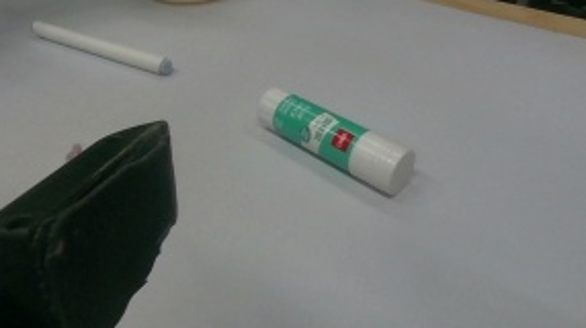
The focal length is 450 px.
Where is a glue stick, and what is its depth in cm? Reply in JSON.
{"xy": [351, 148], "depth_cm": 23.1}
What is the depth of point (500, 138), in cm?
27.1
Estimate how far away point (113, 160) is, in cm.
6.9
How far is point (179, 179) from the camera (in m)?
0.240
